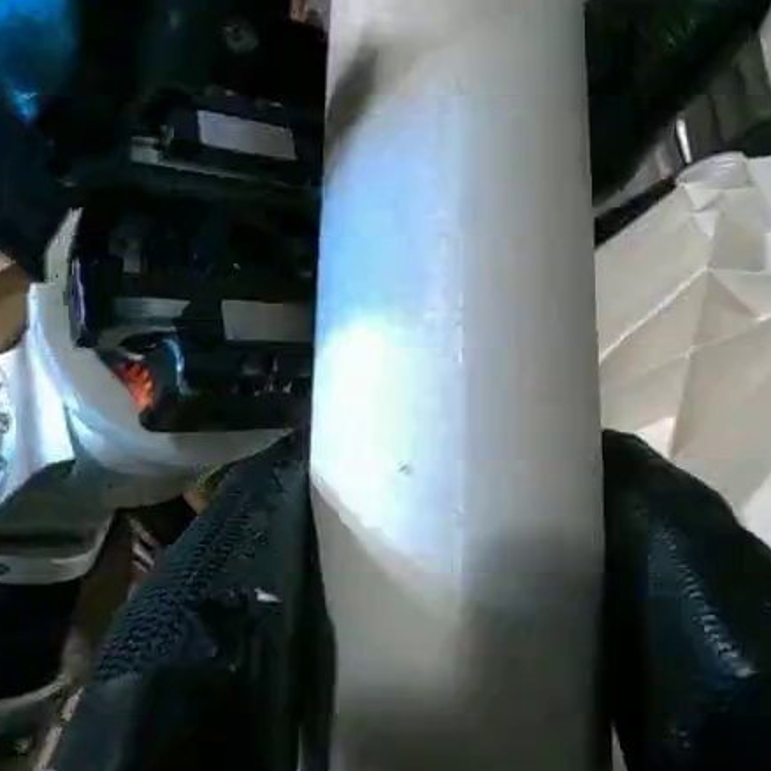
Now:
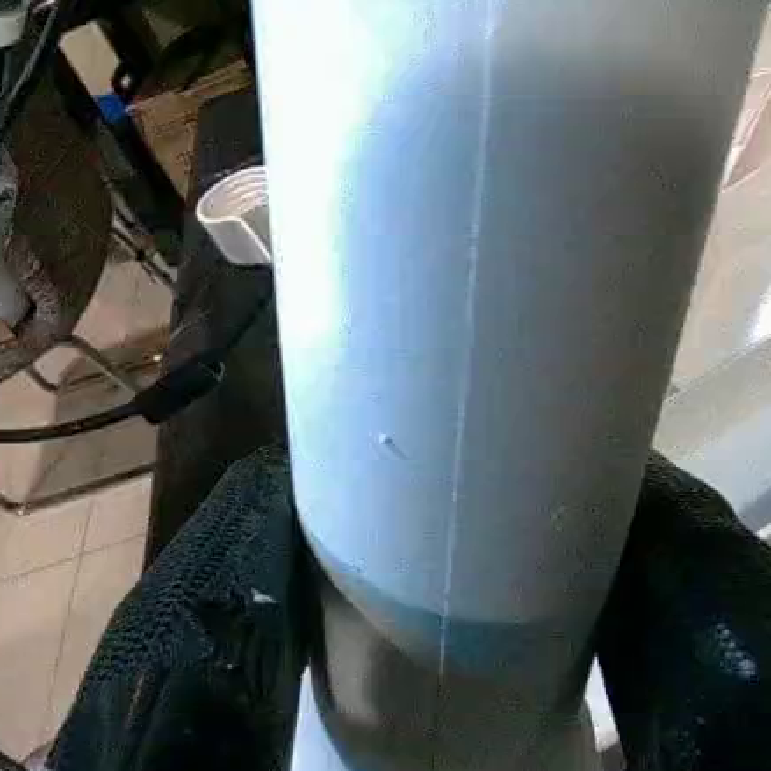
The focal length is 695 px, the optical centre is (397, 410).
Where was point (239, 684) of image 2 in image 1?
on the gripper
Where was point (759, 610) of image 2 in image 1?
on the gripper
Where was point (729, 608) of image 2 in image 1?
on the gripper
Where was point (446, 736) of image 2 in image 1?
out of view
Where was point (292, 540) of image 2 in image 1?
on the gripper
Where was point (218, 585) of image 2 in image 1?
on the gripper
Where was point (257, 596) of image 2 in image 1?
on the gripper
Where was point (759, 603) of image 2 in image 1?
on the gripper
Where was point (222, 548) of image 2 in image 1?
on the gripper
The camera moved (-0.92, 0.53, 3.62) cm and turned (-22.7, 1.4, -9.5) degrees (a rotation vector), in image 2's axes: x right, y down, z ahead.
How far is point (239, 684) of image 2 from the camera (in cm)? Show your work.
Match in image 1: it moves with the camera, so can't triangulate
Depth ≈ 6.4 cm
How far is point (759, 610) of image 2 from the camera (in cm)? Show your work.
Match in image 1: it moves with the camera, so can't triangulate
Depth ≈ 6.7 cm
